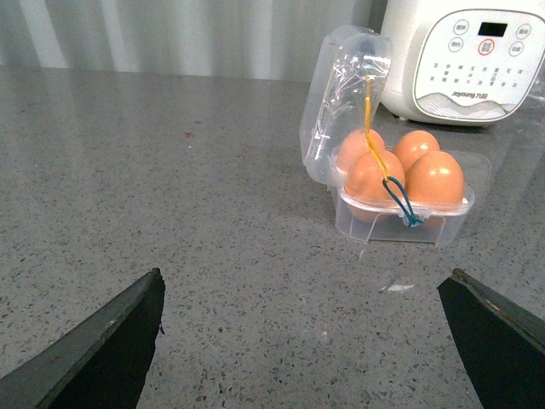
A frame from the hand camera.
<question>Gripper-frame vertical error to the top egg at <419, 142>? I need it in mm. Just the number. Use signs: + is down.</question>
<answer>23</answer>
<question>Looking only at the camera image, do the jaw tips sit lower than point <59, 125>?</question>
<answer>yes</answer>
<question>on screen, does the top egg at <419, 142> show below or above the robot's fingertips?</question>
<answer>above</answer>
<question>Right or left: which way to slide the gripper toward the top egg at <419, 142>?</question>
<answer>right</answer>
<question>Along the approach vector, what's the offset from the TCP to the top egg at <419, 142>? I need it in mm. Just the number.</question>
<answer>192</answer>
